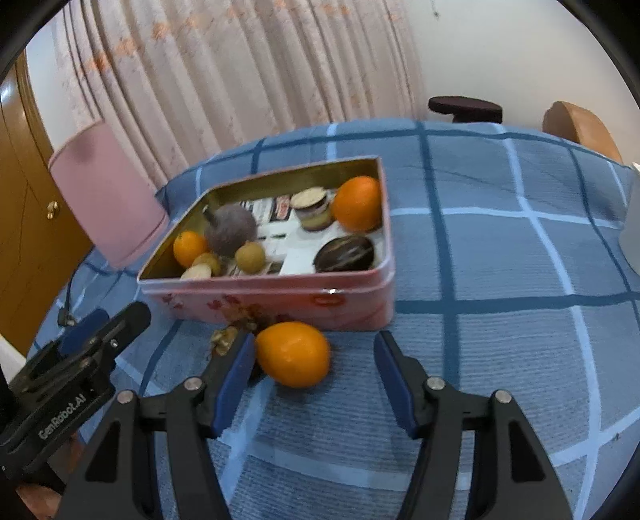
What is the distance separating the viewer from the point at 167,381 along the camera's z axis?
0.484 ft

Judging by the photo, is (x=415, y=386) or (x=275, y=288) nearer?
(x=415, y=386)

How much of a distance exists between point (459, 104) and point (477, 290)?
6.265 feet

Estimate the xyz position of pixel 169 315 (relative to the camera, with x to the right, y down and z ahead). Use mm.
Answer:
(-128, 37, 190)

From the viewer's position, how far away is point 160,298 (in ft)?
0.557

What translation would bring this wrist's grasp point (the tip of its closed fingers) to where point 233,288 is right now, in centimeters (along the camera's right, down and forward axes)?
(-4.7, -2.8, 0.9)

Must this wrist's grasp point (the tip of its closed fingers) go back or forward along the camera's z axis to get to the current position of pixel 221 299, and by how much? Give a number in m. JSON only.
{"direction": "forward", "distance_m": 0.019}

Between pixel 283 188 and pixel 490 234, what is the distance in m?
0.209

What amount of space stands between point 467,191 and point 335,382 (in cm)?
21.4

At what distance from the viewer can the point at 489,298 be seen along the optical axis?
12.8 cm

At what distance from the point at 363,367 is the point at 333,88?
1473mm

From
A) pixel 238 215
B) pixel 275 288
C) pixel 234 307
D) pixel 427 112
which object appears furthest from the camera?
pixel 427 112

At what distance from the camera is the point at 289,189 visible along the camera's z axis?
0.253 metres

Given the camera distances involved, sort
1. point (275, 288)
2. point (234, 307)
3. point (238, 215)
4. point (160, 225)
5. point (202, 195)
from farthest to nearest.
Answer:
point (160, 225)
point (202, 195)
point (238, 215)
point (234, 307)
point (275, 288)

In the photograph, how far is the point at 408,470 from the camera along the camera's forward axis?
0.081 m

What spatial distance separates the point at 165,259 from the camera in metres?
0.204

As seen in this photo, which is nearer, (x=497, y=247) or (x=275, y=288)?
(x=275, y=288)

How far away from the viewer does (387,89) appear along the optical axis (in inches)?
56.11

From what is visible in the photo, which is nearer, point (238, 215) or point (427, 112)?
point (238, 215)

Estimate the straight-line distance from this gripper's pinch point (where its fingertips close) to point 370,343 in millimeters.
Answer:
33

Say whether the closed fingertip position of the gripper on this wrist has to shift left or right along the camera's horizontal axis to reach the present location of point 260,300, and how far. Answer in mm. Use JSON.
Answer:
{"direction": "left", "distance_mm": 31}

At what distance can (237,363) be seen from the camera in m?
0.092

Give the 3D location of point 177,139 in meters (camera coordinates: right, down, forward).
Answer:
(-0.552, -0.546, 0.775)

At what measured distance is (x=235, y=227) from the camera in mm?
199

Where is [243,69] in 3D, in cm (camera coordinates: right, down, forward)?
(-31.4, -92.9, 79.1)

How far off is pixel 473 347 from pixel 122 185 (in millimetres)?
431

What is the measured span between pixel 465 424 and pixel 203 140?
1100mm
